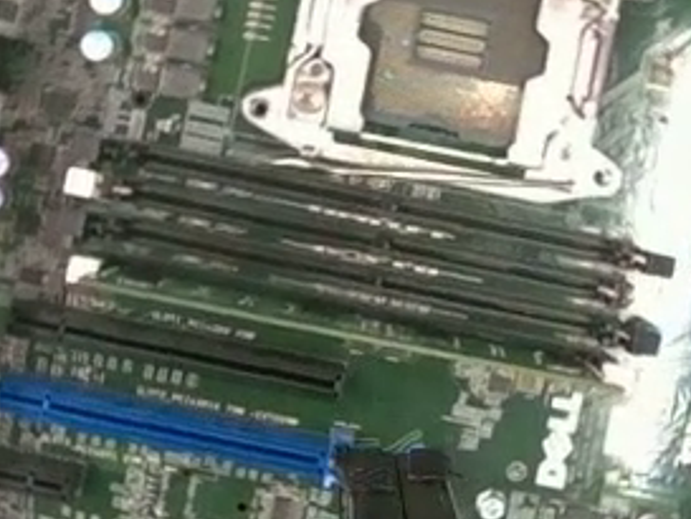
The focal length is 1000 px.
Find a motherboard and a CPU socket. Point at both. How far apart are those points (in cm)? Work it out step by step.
Motherboard: pixel (375, 59), depth: about 26.9 cm
CPU socket: pixel (454, 29), depth: about 26.9 cm
Difference across the image: about 2.3 cm
Depth difference = 26.9 - 26.9 = 0.0 cm
Total distance = sqrt(difference across the image^2 + depth difference^2) = sqrt(2.3^2 + 0.0^2) = 2.3 cm
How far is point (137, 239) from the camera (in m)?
0.264
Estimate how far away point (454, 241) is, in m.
0.269
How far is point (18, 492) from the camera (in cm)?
27.0
